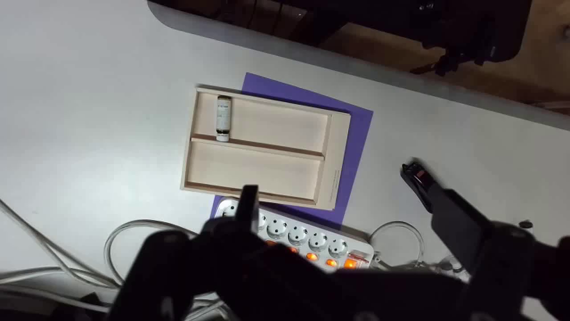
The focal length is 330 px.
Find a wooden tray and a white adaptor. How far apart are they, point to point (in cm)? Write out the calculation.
Wooden tray: pixel (282, 154), depth ≈ 61.3 cm
White adaptor: pixel (333, 250), depth ≈ 63.8 cm
Difference across the image ≈ 21.1 cm
Depth difference = 63.8 - 61.3 = 2.5 cm
Straight-line distance = √(difference across the image² + depth difference²) = √(21.1² + 2.5²) = 21.2 cm
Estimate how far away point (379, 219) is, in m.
0.678
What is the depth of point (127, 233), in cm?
58.9
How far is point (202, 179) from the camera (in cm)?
59.5
